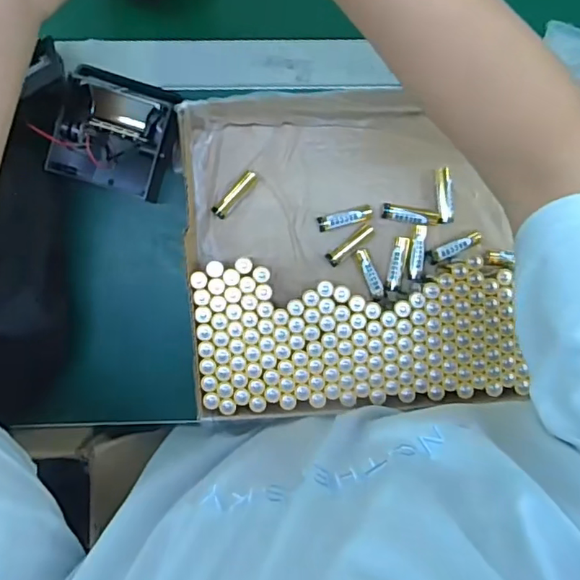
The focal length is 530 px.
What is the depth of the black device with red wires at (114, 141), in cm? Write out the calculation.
Edges: (29, 124), (168, 166)
Physical span ≈ 12.1 cm
Span in pixels = √((168 − 29)² + (166 − 124)²) = 145 px
Depth = focal length × physical span ÷ span in pixels = 530 × 12.1 ÷ 145 = 44.2 cm
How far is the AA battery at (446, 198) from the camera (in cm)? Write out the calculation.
Edges: (442, 167), (446, 223)
Physical span ≈ 5.0 cm
Span in pixels = √((446 − 442)² + (223 − 167)²) = 56 px
Depth = focal length × physical span ÷ span in pixels = 530 × 5.0 ÷ 56 = 47.3 cm
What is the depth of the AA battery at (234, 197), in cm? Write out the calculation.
Edges: (255, 173), (215, 216)
Physical span ≈ 5.1 cm
Span in pixels = √((255 − 215)² + (216 − 173)²) = 59 px
Depth = focal length × physical span ÷ span in pixels = 530 × 5.1 ÷ 59 = 45.8 cm
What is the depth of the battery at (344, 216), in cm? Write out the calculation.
Edges: (317, 225), (372, 211)
Physical span ≈ 5.0 cm
Span in pixels = √((372 − 317)² + (225 − 211)²) = 57 px
Depth = focal length × physical span ÷ span in pixels = 530 × 5.0 ÷ 57 = 46.5 cm
